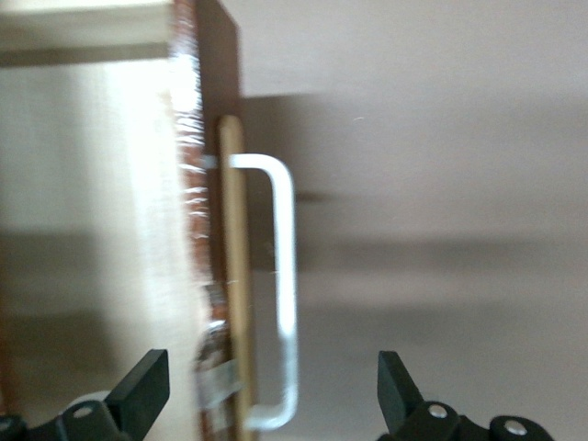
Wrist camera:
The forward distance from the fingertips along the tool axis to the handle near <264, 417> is 5cm.
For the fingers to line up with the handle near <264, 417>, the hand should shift 1cm to the left.
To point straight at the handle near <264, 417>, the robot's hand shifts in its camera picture down.
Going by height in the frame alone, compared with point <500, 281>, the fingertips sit lower.
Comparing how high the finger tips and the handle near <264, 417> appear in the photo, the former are higher.
